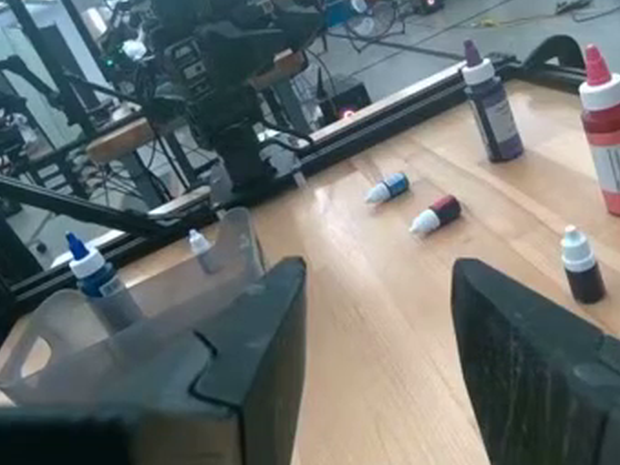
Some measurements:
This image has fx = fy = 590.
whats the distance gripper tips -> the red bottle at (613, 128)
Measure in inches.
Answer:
12.9 inches.
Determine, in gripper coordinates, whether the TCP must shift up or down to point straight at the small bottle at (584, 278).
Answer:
Down.
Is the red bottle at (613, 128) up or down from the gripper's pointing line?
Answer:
Down.
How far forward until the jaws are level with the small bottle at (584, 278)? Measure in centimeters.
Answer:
20.7 centimeters.
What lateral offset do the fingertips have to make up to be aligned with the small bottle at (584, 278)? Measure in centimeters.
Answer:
13.6 centimeters to the right.
